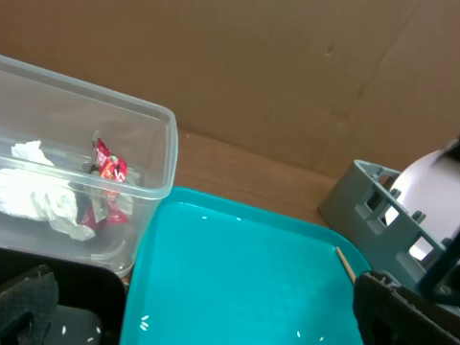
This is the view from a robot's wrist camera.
Relative to the hand, does the white tissue fall on the left or right?
left
In the direction the gripper is pointing, how far off is the white tissue?
~17.0 cm
